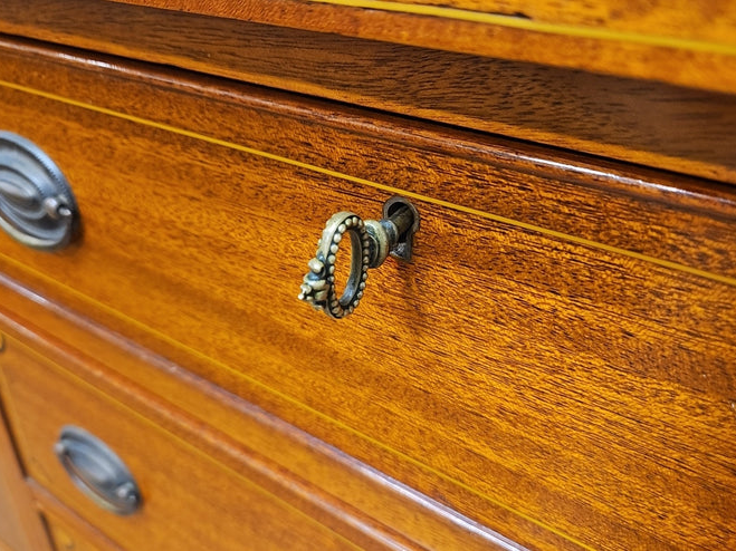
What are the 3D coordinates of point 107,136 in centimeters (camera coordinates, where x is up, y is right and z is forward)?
(7, -13, 34)

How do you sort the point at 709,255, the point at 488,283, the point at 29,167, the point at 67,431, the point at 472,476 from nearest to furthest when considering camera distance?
1. the point at 709,255
2. the point at 488,283
3. the point at 472,476
4. the point at 29,167
5. the point at 67,431

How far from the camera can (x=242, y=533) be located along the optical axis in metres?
0.44

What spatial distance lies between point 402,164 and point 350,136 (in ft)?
0.08

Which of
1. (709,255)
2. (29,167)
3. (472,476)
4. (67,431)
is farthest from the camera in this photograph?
(67,431)

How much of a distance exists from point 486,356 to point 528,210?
7cm

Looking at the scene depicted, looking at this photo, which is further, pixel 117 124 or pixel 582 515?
pixel 117 124

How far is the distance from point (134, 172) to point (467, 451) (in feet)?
0.69

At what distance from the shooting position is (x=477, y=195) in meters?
0.24

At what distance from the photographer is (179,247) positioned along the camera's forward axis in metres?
0.35

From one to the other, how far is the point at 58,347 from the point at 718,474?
41cm

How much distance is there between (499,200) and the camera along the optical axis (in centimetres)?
23

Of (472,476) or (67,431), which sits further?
(67,431)

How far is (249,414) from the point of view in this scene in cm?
38

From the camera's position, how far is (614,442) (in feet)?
0.82

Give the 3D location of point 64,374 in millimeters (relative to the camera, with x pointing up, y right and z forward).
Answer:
(-72, -221, 489)

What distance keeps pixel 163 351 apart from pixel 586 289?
265 millimetres

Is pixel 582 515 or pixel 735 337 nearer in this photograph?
pixel 735 337

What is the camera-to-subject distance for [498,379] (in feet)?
0.88

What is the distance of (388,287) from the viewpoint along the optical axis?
28 centimetres

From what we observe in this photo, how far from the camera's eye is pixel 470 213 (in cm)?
24

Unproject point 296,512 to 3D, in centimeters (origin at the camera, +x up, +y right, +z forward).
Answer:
(-14, -4, 39)

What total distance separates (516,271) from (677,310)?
0.17ft
